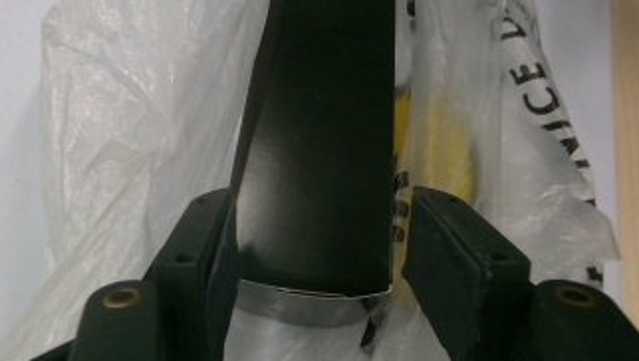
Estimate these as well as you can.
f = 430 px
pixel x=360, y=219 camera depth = 12.5 cm
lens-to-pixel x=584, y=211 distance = 15.6 cm
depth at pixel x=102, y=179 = 17.8 cm
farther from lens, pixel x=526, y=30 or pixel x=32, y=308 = pixel x=526, y=30
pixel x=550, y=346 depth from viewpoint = 6.2 cm
